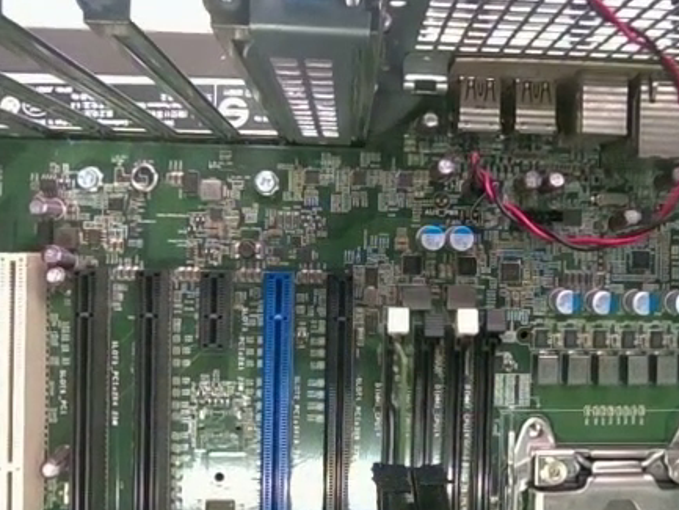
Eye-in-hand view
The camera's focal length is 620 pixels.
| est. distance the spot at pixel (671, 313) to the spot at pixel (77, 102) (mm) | 198 |
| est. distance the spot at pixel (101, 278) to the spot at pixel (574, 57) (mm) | 164 |
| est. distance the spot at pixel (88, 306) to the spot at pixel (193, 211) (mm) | 46 |
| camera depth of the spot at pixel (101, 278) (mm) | 209 |
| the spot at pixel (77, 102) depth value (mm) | 165 |
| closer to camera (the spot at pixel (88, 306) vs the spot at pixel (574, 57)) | spot at pixel (574, 57) |
